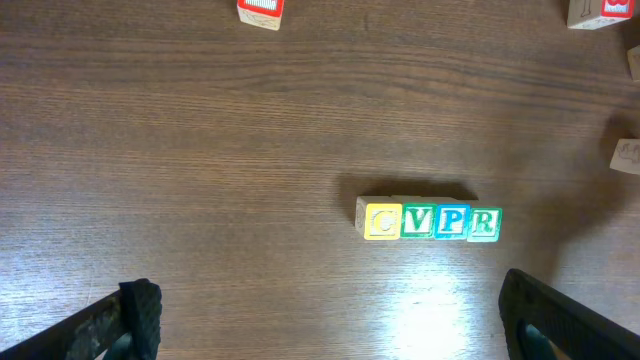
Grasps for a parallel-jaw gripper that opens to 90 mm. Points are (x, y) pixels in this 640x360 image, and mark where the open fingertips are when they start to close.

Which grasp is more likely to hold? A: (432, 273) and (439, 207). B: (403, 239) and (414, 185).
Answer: B

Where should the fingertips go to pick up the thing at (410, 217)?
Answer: [[419, 241], [426, 184]]

